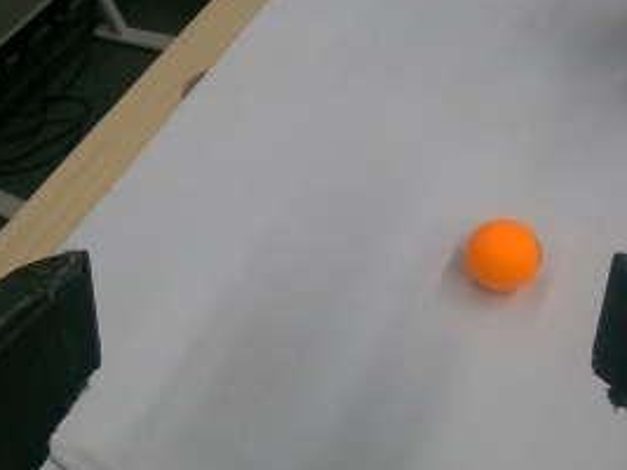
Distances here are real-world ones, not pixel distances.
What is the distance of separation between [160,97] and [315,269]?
11.18 inches

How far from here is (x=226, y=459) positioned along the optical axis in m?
0.283

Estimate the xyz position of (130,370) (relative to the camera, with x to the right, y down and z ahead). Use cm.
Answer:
(-11.9, 8.7, 32.6)

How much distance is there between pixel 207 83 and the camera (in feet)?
1.570

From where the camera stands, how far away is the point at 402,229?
343mm

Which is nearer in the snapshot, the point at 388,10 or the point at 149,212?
the point at 149,212

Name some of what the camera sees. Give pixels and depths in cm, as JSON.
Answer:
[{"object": "ball", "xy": [501, 254], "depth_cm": 27.7}]

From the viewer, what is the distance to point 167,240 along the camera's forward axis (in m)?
0.380

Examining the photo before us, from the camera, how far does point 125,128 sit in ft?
1.634

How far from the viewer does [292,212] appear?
1.215 feet

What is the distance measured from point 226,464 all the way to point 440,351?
0.445 feet

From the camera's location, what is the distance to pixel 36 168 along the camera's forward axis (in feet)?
4.978

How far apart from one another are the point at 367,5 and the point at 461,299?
32.0 cm

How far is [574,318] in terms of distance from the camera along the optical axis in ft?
0.943

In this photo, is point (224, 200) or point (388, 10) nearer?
point (224, 200)

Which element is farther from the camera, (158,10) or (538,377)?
(158,10)

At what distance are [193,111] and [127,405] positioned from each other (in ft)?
0.860

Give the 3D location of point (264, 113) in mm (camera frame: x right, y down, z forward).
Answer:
(-43, -104, 437)
